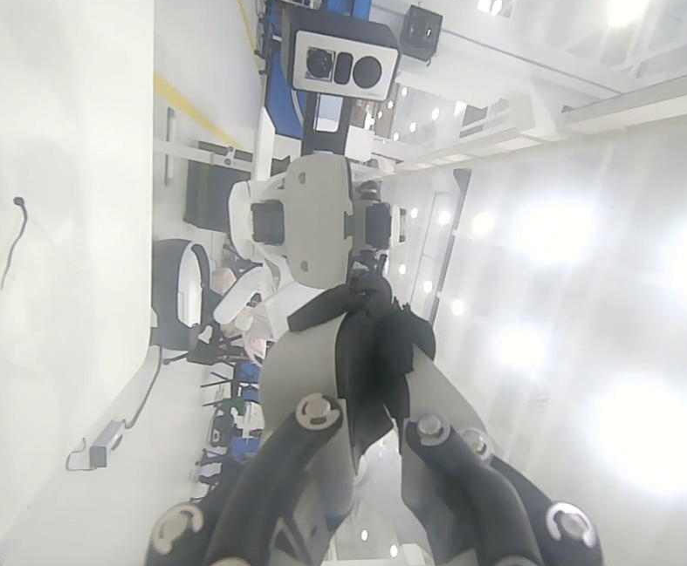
- Tell me the distance from the viewpoint to the spot at pixel (268,98). Roughly is fine.
- 6.1 meters
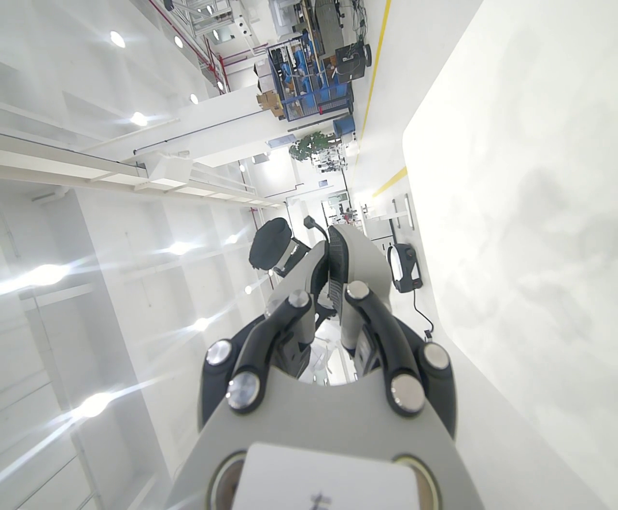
- Tell me the distance from the viewpoint to the spot at pixel (266,163). Roughly is fine.
- 7.5 meters
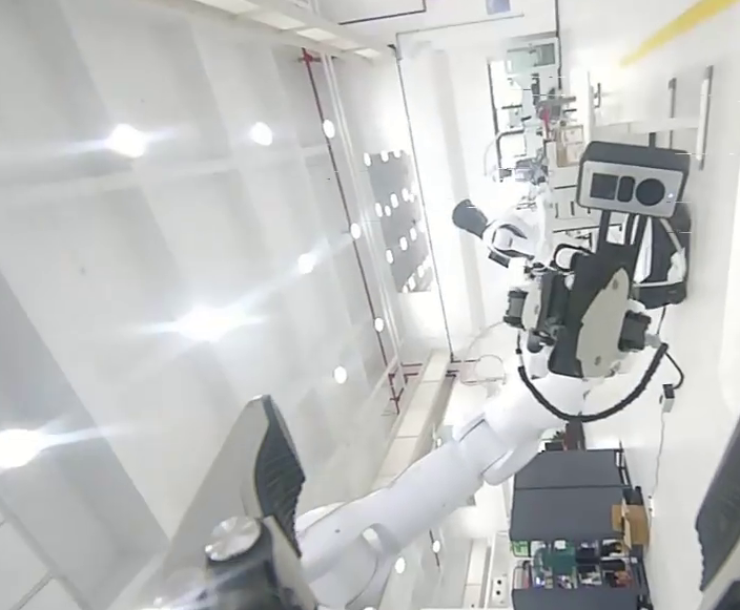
- Tell me the distance from the viewpoint to the spot at pixel (214,197). Roughly is fine.
- 6.0 meters
